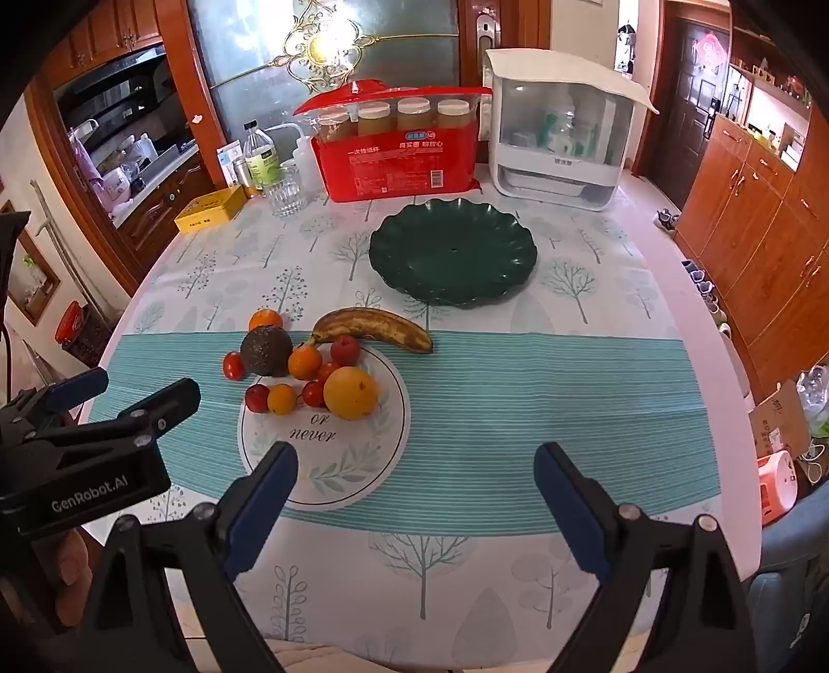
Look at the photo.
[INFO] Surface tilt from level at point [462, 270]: 2°
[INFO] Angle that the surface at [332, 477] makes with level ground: 3°
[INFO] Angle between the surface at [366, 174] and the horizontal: 82°
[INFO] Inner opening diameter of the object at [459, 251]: 221 mm
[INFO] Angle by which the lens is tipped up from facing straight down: 36°
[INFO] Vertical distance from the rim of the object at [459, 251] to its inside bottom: 17 mm
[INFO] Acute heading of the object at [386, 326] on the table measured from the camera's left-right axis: 9°
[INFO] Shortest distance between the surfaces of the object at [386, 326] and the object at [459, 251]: 48 mm
